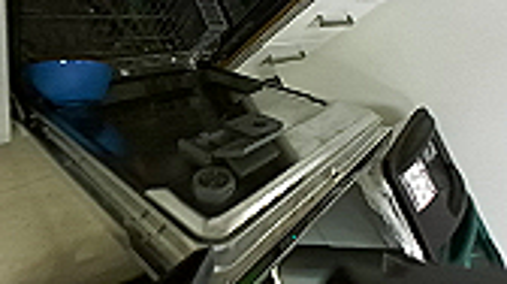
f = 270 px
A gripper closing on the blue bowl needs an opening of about 9.0 cm.
